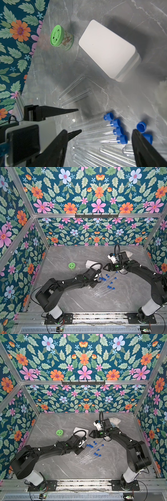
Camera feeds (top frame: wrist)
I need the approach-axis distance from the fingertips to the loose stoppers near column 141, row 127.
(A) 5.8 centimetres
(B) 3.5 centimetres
A
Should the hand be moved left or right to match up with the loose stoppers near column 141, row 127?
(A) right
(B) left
A
